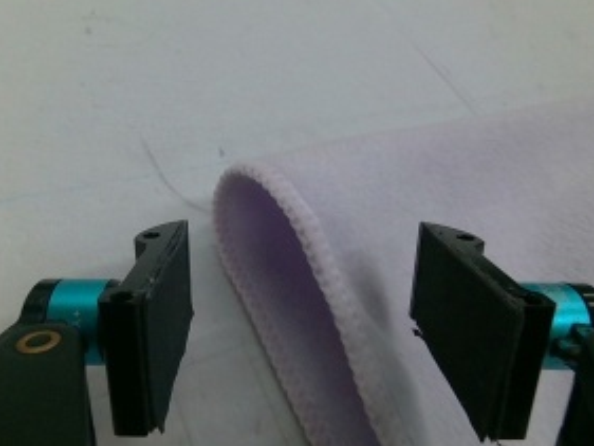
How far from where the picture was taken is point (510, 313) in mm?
73

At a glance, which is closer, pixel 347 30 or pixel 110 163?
pixel 110 163

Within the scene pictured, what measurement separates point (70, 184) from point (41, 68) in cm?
5.1

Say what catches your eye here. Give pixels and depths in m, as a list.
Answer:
- towel [307,299]: 0.113 m

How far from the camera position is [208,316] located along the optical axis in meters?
0.113

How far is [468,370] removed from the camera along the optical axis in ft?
0.271

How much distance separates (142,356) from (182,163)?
0.085 m

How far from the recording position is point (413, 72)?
21.4 centimetres

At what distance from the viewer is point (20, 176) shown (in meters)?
0.119

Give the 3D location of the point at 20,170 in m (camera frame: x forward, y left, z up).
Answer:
(0.120, 0.076, 0.015)

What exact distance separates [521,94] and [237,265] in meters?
0.186

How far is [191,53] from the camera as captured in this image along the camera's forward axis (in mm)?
173

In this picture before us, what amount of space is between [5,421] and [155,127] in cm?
11.1

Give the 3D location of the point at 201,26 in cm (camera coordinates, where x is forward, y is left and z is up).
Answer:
(18.6, 3.9, 8.0)

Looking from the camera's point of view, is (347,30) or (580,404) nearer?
(580,404)

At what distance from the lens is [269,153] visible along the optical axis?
0.505ft

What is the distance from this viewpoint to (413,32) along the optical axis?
9.38 inches

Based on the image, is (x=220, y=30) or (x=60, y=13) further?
(x=220, y=30)
